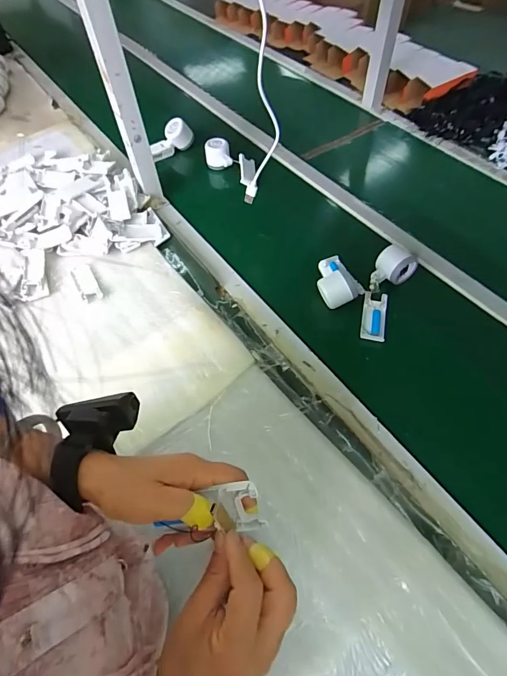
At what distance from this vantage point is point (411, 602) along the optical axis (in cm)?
43.5

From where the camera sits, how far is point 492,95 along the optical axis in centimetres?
104.1

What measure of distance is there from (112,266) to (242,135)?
58.1 cm

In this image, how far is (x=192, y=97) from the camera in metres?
1.19

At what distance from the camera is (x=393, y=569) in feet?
1.49

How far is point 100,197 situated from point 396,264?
24.90 inches

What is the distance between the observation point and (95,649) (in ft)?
0.78

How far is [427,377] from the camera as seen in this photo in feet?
1.99

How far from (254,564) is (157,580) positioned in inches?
8.33

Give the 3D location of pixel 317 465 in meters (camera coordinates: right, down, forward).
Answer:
(0.089, 0.177, 0.529)

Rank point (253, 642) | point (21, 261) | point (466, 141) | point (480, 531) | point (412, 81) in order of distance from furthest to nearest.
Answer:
point (412, 81)
point (466, 141)
point (21, 261)
point (480, 531)
point (253, 642)

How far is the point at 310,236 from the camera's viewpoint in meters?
0.80

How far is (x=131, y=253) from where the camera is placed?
774 millimetres

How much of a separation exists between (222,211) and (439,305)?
1.649 feet

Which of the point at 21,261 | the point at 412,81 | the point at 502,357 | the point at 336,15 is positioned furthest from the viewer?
the point at 336,15

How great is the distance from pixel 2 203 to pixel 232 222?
50.0 cm

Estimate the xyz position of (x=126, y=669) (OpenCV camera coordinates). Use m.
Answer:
(-0.081, 0.211, 0.242)

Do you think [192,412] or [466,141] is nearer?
[192,412]

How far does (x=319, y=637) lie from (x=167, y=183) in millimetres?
1008

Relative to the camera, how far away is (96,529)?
11.85 inches

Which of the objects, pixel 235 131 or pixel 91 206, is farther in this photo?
pixel 235 131

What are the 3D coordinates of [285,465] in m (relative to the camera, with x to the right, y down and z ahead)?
(0.045, 0.178, 0.529)

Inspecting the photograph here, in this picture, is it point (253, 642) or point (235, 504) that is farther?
point (235, 504)
